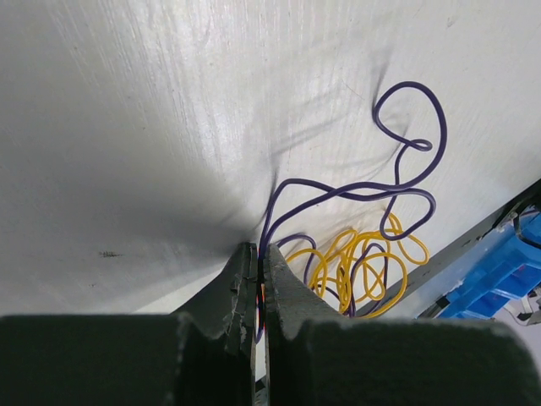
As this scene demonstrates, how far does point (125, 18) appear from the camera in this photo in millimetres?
67

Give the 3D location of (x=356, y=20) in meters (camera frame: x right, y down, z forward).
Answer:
(0.024, -0.051, 0.101)

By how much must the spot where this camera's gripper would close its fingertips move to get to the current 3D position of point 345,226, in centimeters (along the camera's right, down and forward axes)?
(4.7, -0.4, 5.5)

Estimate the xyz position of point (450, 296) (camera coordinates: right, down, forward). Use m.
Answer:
(0.535, 0.276, 1.077)

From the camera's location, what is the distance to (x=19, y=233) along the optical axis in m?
0.084

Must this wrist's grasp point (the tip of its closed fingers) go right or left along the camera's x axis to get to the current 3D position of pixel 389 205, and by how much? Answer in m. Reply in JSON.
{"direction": "right", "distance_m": 0.077}

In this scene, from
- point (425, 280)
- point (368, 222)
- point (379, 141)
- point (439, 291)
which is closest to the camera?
point (379, 141)

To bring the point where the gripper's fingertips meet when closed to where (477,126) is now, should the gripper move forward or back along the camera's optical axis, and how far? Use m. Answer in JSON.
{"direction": "forward", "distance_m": 0.070}

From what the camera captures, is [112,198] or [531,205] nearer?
[112,198]

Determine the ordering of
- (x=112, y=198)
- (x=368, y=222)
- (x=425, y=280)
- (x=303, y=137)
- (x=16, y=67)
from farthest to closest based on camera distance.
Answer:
(x=425, y=280)
(x=368, y=222)
(x=303, y=137)
(x=112, y=198)
(x=16, y=67)

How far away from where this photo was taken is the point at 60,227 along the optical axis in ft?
0.296

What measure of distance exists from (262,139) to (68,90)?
0.187 feet

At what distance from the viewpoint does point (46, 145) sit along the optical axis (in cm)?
7.4

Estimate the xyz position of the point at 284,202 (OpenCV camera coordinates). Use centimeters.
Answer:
(0.5, -0.1, 14.7)

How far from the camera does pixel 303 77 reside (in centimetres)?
10.4

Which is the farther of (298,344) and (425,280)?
(425,280)

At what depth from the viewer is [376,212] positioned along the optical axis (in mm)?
219

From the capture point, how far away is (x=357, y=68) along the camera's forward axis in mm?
116

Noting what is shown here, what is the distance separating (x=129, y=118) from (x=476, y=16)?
13.3cm

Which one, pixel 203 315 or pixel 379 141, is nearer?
pixel 203 315

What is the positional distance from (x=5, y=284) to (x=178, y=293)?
0.212 ft

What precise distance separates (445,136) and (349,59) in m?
0.094

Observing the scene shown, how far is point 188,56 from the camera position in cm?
7.9

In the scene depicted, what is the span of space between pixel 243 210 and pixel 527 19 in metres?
0.153

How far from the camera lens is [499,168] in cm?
32.7

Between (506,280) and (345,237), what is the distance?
97.5 centimetres

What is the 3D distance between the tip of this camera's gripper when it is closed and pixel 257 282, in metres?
0.047
